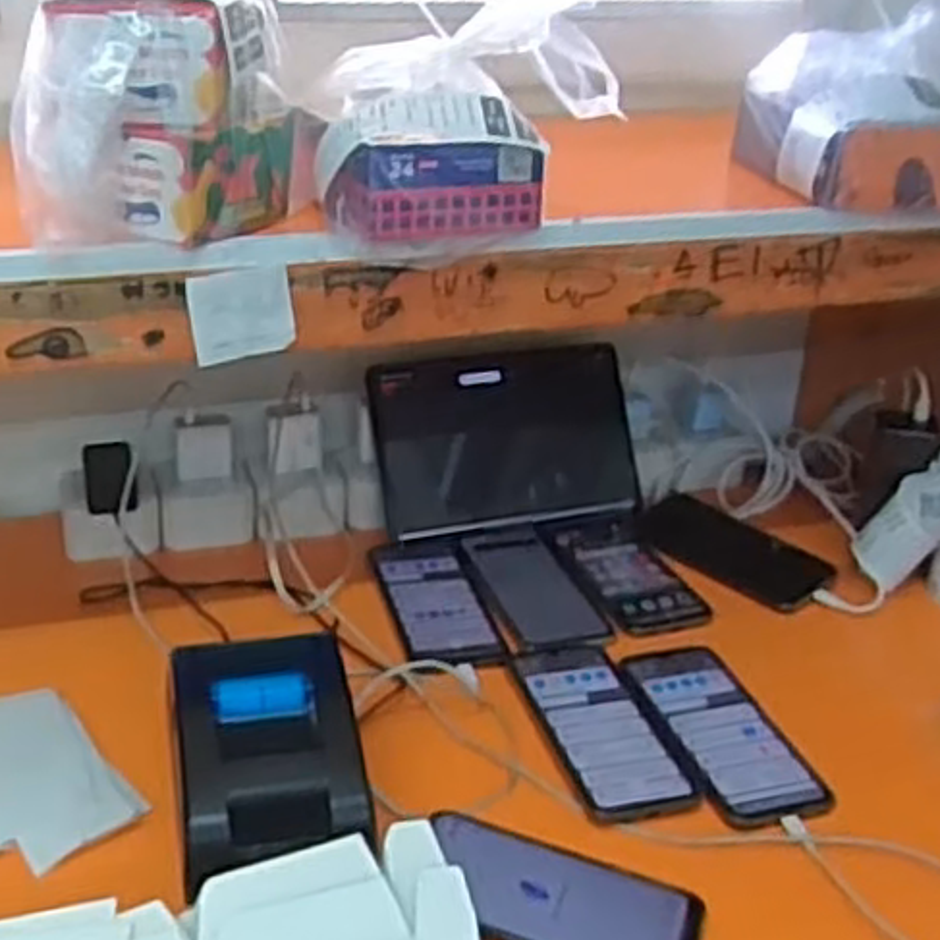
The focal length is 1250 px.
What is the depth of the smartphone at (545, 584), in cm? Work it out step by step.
Edge pixels: (462, 543), (610, 635)
True size across the line of sight ≈ 14.5 cm
Size in pixels = √((610 − 462)² + (635 − 543)²) = 174 px
Distance from the camera = focal length × true size / size in pixels = 1250 × 14.5 / 174 = 104.2 cm
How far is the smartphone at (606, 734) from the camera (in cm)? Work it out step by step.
Edge pixels: (542, 652), (654, 816)
True size across the line of sight ≈ 13.9 cm
Size in pixels = √((654 − 542)² + (816 − 652)²) = 199 px
Distance from the camera = focal length × true size / size in pixels = 1250 × 13.9 / 199 = 87.3 cm
